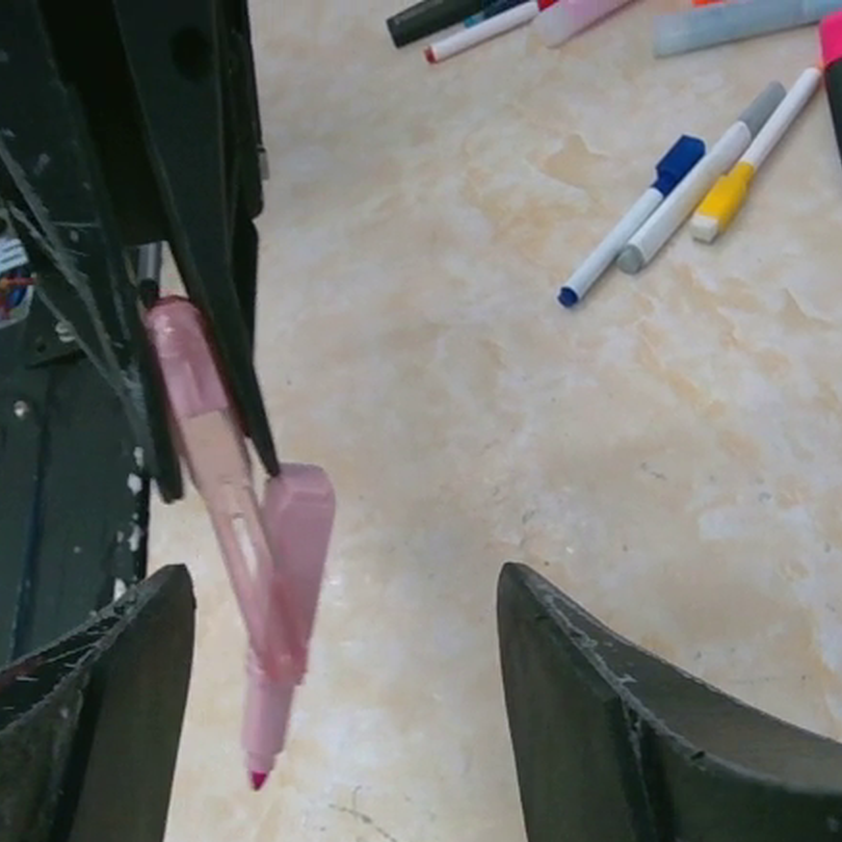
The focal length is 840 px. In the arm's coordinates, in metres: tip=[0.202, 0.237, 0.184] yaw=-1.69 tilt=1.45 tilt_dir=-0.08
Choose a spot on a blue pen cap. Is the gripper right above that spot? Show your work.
Blue pen cap: at (688, 149)
Spot straight below the gripper: (511, 786)
Error right in the image ≈ 0.115 m
Error up in the image ≈ 0.272 m
Image right, in the arm's axes = (cos(yaw), sin(yaw)) = (cos(-1.69), sin(-1.69)) = (-0.119, -0.993)
Image up, in the arm's axes = (-sin(yaw), cos(yaw)) = (0.993, -0.119)
Move = error right * image right + error up * image up = 0.115 * (-0.119, -0.993) + 0.272 * (0.993, -0.119) = (0.256, -0.147) m
Target = tip + move = (0.202, 0.237) + (0.256, -0.147) = (0.458, 0.090) m
Length of the move = sqrt(0.256^2 + (-0.147)^2) = 0.295 m
Lined up (within 0.02 m)? 0.295 >= 0.02, so no
